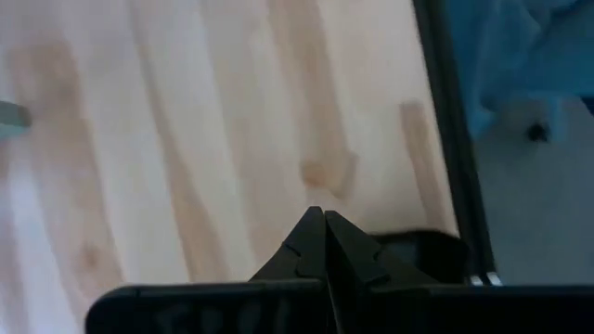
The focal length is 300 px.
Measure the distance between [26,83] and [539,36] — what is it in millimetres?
559

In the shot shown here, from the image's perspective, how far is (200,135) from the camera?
20.0 cm

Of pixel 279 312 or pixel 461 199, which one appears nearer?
pixel 279 312

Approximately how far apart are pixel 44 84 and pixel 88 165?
6.1 centimetres

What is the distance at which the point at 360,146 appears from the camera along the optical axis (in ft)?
0.662

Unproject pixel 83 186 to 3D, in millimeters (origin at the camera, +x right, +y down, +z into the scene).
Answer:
(-146, 12, 201)

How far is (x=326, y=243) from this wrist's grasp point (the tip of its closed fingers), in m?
0.029

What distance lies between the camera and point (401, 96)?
201 millimetres

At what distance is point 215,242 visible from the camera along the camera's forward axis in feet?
0.667

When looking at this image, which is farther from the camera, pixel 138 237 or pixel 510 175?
pixel 510 175

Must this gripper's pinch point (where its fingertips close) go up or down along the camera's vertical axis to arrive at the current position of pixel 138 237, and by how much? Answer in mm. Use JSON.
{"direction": "down", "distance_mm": 27}

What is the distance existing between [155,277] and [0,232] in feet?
0.356

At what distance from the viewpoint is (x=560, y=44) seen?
1.345 ft

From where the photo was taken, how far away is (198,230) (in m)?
0.203

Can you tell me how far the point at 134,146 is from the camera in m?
0.200

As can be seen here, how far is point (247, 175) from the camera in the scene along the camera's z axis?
0.202 meters

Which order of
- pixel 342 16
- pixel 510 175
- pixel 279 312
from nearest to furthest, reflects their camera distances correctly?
pixel 279 312 < pixel 342 16 < pixel 510 175

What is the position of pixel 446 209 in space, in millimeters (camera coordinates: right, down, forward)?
(100, 27, 204)

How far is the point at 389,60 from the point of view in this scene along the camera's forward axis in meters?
0.200

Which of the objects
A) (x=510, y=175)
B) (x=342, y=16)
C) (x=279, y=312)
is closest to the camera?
(x=279, y=312)

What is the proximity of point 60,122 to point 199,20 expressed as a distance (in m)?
0.115

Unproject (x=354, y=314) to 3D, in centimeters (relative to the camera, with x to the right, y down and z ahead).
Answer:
(1.3, 3.4, 7.0)

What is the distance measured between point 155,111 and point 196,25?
0.208 feet

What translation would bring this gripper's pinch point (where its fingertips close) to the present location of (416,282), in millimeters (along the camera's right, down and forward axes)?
(13, 3, -51)

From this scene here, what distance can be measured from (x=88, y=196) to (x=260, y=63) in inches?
5.76

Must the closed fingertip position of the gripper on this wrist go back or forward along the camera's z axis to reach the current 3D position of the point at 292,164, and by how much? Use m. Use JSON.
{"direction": "forward", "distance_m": 0.092}
